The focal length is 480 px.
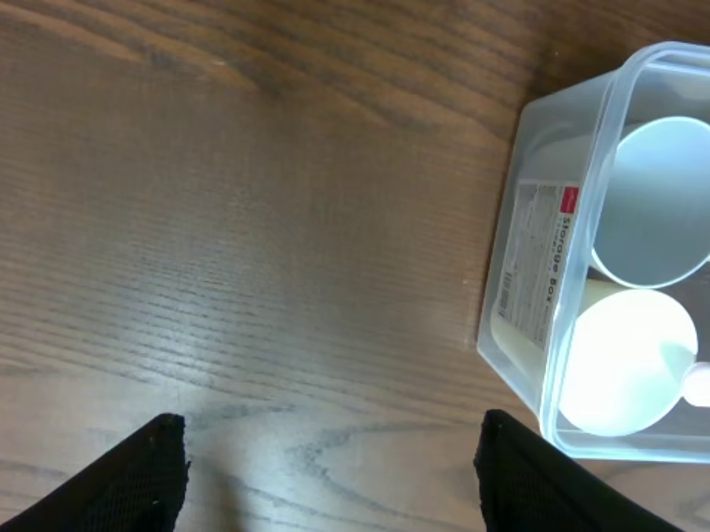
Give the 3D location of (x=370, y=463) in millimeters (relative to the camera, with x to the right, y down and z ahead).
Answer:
(10, 132, 323)

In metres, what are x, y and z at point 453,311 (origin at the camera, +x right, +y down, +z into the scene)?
(0.062, 0.029, 0.312)

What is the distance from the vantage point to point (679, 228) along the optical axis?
24.5 cm

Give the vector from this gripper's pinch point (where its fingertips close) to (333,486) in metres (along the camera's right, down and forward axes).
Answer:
(-0.007, 0.115, 0.226)

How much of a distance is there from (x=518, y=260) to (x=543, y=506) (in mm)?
215

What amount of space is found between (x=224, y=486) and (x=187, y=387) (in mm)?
73

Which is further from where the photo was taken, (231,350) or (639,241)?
(231,350)

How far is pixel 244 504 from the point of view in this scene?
31.1cm

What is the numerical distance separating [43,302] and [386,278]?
0.200 m

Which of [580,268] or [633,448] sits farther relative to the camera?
[633,448]

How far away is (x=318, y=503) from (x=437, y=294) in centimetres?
16.1

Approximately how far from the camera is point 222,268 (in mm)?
277

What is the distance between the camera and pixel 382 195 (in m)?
0.288

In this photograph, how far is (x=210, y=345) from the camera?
0.285 m

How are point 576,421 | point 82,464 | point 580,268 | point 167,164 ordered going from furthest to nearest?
point 82,464
point 167,164
point 576,421
point 580,268

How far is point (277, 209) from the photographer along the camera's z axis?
0.277m

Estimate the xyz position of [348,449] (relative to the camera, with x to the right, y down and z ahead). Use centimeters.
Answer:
(-0.5, 12.2, 31.8)

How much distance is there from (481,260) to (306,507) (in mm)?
200

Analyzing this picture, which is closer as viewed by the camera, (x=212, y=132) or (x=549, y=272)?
(x=549, y=272)

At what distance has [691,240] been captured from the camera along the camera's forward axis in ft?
0.790

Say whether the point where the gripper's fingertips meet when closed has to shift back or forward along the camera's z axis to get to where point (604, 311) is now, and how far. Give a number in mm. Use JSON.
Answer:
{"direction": "forward", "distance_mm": 133}

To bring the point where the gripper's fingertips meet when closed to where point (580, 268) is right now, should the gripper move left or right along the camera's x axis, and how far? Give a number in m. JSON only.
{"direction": "right", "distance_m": 0.104}

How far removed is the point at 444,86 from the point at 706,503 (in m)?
0.378

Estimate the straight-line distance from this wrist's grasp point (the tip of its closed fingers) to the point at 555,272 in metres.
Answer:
0.166

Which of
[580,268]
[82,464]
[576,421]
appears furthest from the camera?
[82,464]

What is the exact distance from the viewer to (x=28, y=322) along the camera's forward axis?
0.260 meters

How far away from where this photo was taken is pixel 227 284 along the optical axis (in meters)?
0.280
